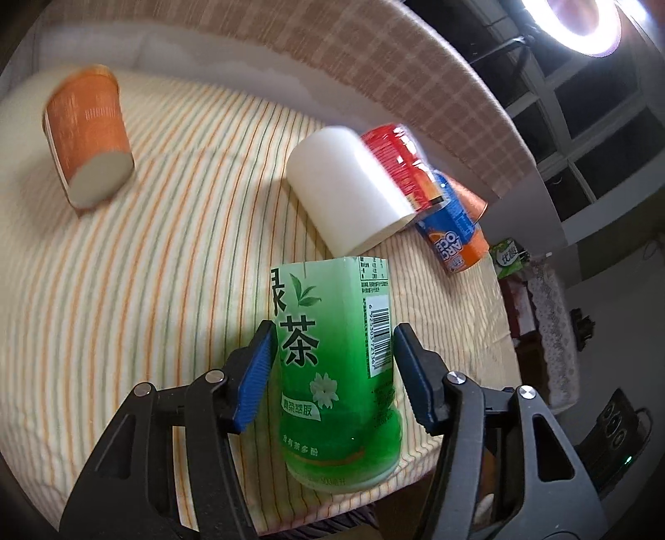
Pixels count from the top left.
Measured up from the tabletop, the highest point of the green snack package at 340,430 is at 0.083 meters.
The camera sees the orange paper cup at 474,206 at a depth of 0.312 meters.
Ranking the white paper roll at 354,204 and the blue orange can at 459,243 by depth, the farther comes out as the blue orange can.
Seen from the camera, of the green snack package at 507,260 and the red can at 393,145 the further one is the green snack package.
